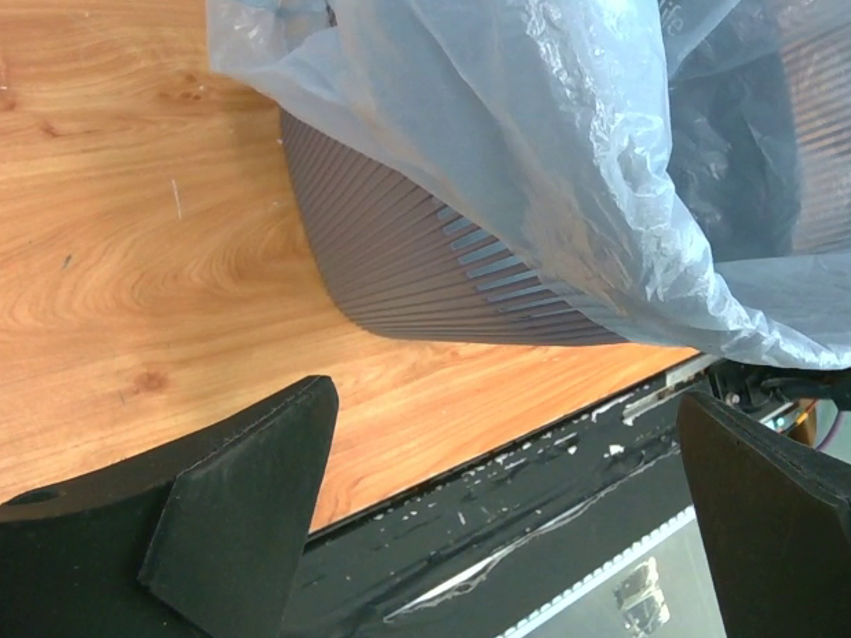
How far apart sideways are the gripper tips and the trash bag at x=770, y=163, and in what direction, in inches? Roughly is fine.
That's 5 in to the right.
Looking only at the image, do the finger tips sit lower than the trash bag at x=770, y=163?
Yes.
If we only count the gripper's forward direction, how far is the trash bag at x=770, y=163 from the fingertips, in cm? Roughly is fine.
I'd say 18 cm.
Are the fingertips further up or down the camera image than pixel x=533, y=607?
The fingertips are further up in the camera image.
